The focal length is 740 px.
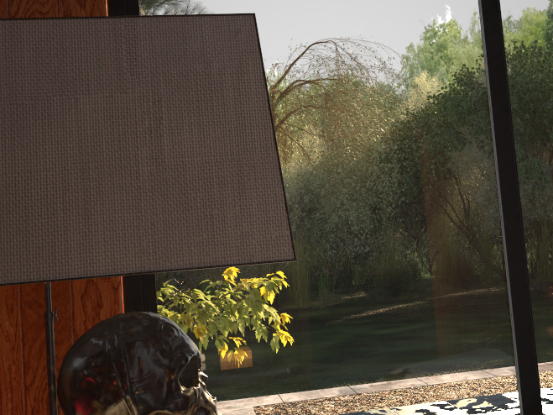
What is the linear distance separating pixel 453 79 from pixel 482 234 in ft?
1.49

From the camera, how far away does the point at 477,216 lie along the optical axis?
2095 millimetres

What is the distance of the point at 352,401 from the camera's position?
202cm

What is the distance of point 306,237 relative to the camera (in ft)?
6.66

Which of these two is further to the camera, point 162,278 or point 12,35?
point 162,278

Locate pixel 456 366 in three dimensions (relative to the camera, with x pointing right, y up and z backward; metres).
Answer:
(0.50, -0.44, -2.06)

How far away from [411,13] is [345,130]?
40 cm

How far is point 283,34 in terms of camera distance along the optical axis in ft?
6.74

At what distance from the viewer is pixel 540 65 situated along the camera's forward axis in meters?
2.19

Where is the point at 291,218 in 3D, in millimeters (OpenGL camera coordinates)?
(42, -30, -2028)

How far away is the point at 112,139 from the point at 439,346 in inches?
58.8

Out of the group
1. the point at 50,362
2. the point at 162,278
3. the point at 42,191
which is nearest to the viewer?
the point at 42,191

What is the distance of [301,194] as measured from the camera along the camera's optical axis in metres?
2.04

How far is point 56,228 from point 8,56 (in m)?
0.19

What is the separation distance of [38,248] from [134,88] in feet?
0.62

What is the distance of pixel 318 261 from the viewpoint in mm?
2030

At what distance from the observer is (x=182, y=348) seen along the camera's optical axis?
2.90 feet

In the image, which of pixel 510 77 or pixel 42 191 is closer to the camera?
pixel 42 191

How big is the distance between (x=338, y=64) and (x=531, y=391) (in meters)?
1.07

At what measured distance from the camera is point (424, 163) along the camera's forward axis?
6.84 ft

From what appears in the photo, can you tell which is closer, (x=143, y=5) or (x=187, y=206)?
(x=187, y=206)

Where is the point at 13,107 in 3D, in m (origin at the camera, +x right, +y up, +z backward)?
(-0.27, 0.10, -0.77)

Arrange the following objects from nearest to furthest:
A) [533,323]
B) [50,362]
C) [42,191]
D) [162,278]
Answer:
[42,191] → [50,362] → [162,278] → [533,323]
